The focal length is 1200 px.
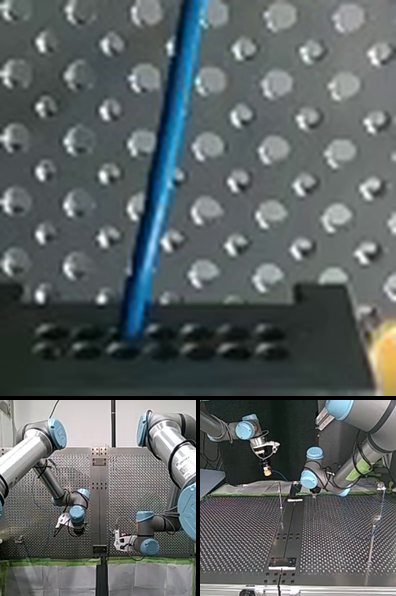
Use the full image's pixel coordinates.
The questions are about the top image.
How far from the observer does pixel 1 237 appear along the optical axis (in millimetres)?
377

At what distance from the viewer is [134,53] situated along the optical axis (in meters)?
0.362

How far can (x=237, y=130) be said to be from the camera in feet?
1.193

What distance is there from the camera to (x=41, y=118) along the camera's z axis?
36.9cm

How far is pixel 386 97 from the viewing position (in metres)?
0.358

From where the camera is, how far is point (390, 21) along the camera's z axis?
1.158ft

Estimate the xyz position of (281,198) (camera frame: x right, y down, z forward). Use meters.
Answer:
(0.025, 0.000, 0.367)

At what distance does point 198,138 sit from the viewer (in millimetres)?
366

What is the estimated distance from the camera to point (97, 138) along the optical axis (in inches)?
14.51

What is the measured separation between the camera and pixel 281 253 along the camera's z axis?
1.215 feet
